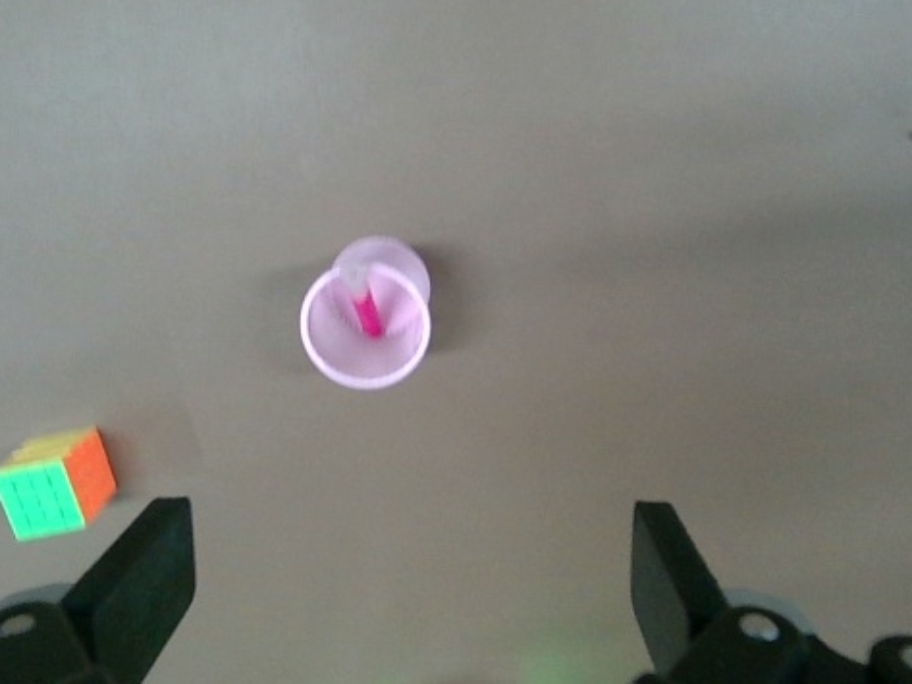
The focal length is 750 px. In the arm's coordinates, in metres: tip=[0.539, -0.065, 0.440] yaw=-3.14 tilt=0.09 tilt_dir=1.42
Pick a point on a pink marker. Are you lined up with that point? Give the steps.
Pink marker: at (353, 276)
Where the gripper would land: (455, 246)
Error right in the picture ~ -0.066 m
Error up in the picture ~ -0.004 m
Picture right, in the arm's axes = (cos(yaw), sin(yaw)) = (cos(-3.14), sin(-3.14)) = (-1.000, -0.002)
Picture up, in the arm's axes = (-sin(yaw), cos(yaw)) = (0.002, -1.000)
Move = error right * picture right + error up * picture up = -0.066 * (-1.000, -0.002) + (-0.004) * (0.002, -1.000) = (0.066, 0.004) m
Goal = tip + move = (0.539, -0.065) + (0.066, 0.004) = (0.605, -0.061) m
Distance to move = sqrt(0.066**2 + 0.004**2) = 0.066 m
Lined up (within 0.02 m)? 0.066 >= 0.02, so no
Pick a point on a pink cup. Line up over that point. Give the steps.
Pink cup: at (359, 361)
Where the gripper would land: (455, 246)
Error right in the picture ~ -0.072 m
Error up in the picture ~ -0.078 m
Picture right, in the arm's axes = (cos(yaw), sin(yaw)) = (cos(-3.14), sin(-3.14)) = (-1.000, -0.002)
Picture up, in the arm's axes = (-sin(yaw), cos(yaw)) = (0.002, -1.000)
Move = error right * picture right + error up * picture up = -0.072 * (-1.000, -0.002) + (-0.078) * (0.002, -1.000) = (0.072, 0.078) m
Goal = tip + move = (0.539, -0.065) + (0.072, 0.078) = (0.611, 0.013) m
Distance to move = sqrt(0.072**2 + 0.078**2) = 0.106 m
Lined up already (within 0.02 m)? 0.106 >= 0.02, so no
